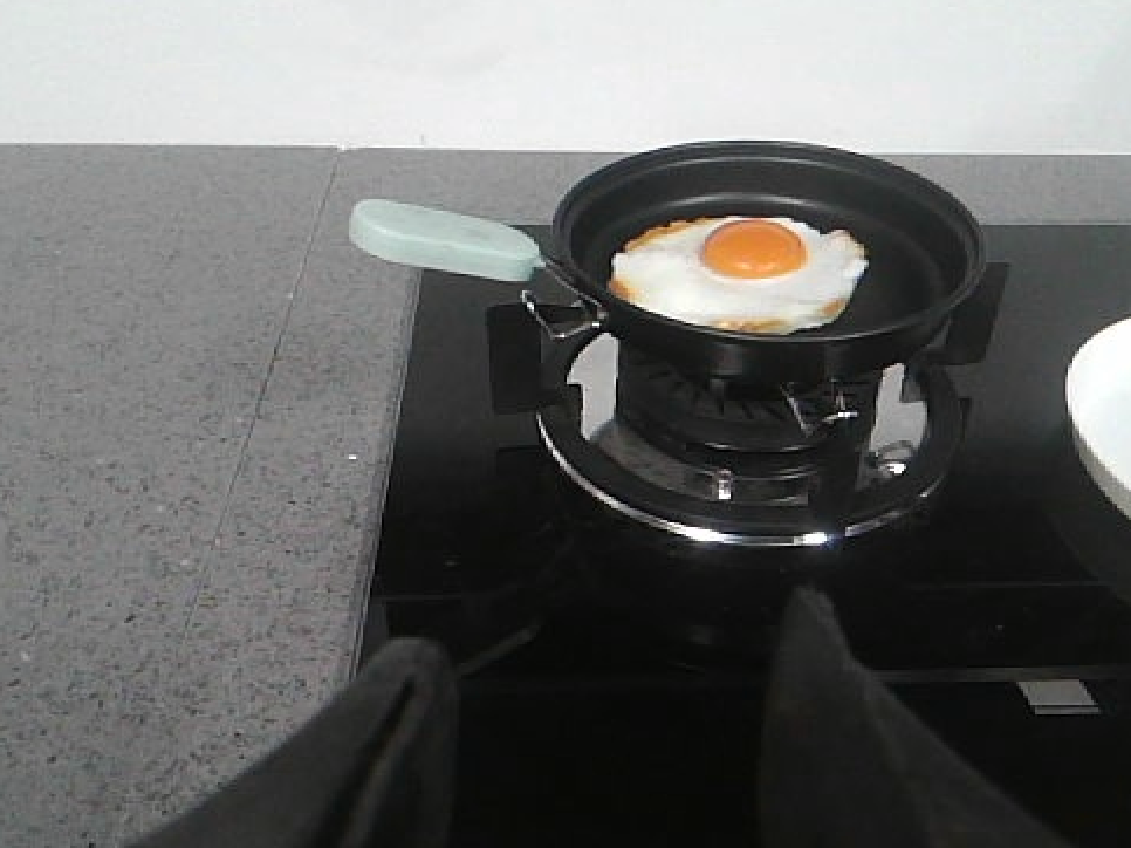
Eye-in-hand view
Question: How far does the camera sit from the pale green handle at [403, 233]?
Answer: 0.373 m

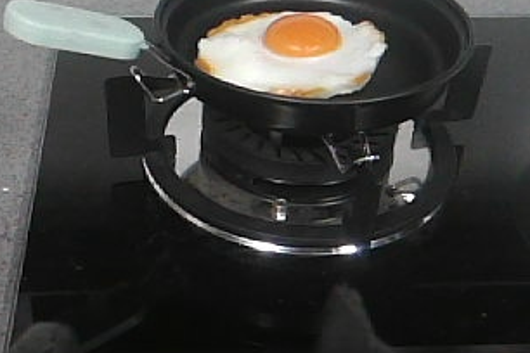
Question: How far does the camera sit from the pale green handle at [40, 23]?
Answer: 0.370 m

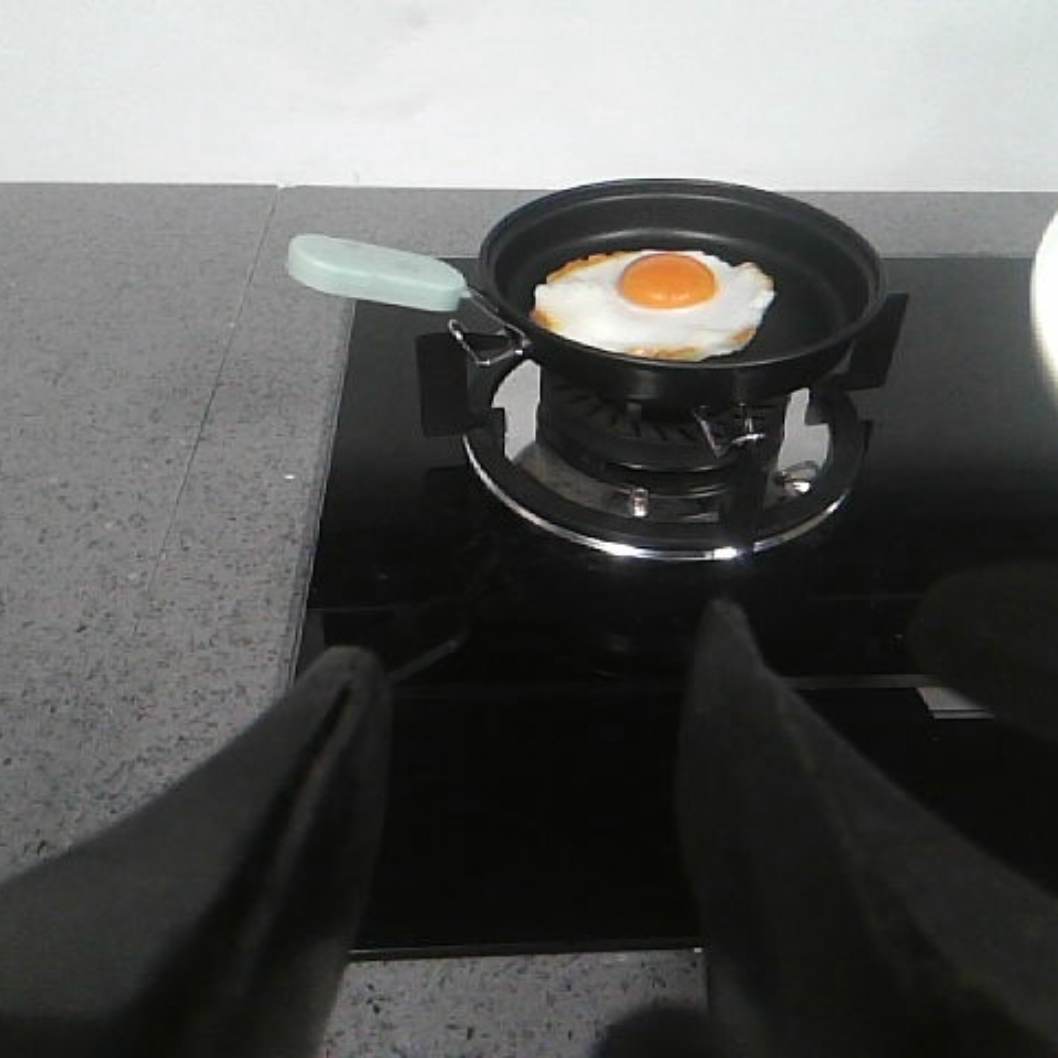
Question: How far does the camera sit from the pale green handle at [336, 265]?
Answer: 0.371 m

